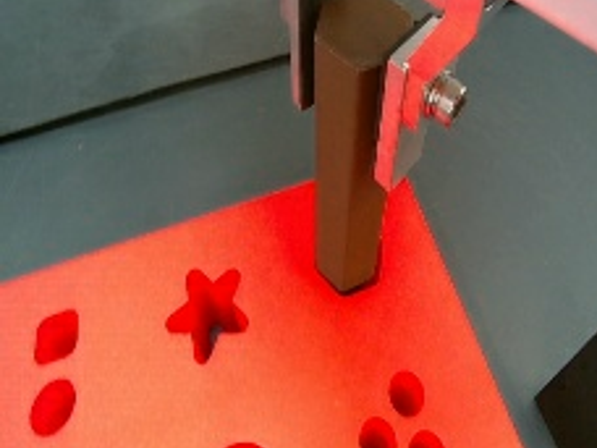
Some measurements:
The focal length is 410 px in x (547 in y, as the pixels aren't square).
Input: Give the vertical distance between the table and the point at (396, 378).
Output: It's 5cm up.
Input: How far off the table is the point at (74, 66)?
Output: Its height is 3cm.
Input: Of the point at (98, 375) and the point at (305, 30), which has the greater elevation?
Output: It's the point at (305, 30).
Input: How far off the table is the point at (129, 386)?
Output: Its height is 5cm.
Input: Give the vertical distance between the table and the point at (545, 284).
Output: Its height is 0cm.
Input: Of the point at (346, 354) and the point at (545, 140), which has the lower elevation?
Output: The point at (545, 140) is lower.
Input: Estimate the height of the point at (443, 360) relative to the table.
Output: Its height is 5cm.
